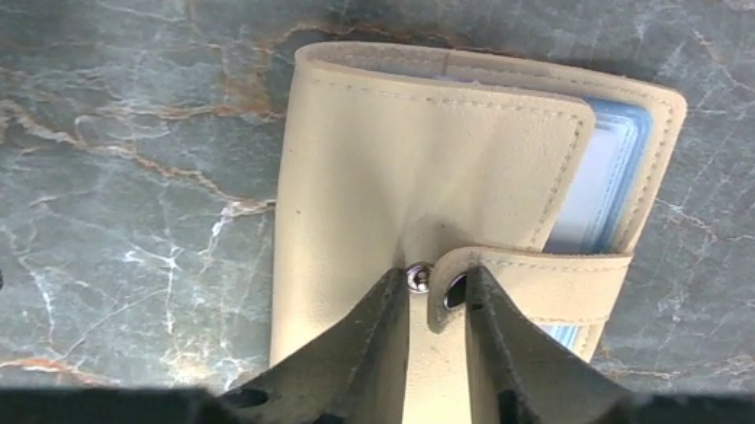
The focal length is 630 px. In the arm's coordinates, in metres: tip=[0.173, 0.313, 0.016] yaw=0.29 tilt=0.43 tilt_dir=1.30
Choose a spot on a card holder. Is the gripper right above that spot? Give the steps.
Card holder: at (436, 179)
Where the gripper would land: (431, 279)
Error right in the image: about 0.001 m
Error up in the image: about 0.026 m
Image right, in the arm's axes = (cos(yaw), sin(yaw)) = (cos(0.29), sin(0.29)) = (0.958, 0.286)
Image up, in the arm's axes = (-sin(yaw), cos(yaw)) = (-0.286, 0.958)
Move = error right * image right + error up * image up = 0.001 * (0.958, 0.286) + 0.026 * (-0.286, 0.958) = (-0.006, 0.025) m
Goal = tip + move = (0.173, 0.313) + (-0.006, 0.025) = (0.167, 0.338) m
Length of the move = sqrt((-0.006)^2 + 0.025^2) = 0.026 m
Lined up (within 0.02 m)? 0.026 >= 0.02, so no
